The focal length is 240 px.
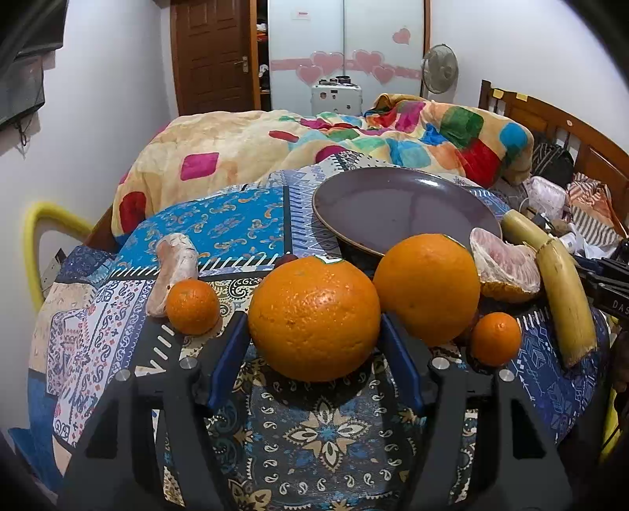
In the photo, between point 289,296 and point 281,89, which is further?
point 281,89

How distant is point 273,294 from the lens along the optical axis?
0.343 feet

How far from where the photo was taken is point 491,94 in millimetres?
1007

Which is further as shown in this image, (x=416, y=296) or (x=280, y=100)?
(x=280, y=100)

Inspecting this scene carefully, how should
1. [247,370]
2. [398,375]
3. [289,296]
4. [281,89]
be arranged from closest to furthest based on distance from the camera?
[398,375]
[289,296]
[247,370]
[281,89]

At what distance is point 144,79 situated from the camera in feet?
4.256

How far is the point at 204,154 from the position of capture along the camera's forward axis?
493 millimetres

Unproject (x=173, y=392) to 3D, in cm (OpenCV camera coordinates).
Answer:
(-4.3, 4.2, 5.5)

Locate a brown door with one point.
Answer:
[214, 55]

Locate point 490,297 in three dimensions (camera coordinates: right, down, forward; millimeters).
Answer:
(136, 34, 148)

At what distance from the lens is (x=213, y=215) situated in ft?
0.825

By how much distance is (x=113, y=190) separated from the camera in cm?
113.4

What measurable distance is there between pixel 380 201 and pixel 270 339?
0.207 metres

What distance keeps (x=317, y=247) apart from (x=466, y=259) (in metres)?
0.125

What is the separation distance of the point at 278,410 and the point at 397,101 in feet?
3.904

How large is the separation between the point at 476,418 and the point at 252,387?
0.124 m

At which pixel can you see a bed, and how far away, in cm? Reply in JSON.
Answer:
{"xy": [220, 165], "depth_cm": 46.8}

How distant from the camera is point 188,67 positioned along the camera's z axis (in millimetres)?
1681

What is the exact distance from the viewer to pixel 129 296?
0.532ft
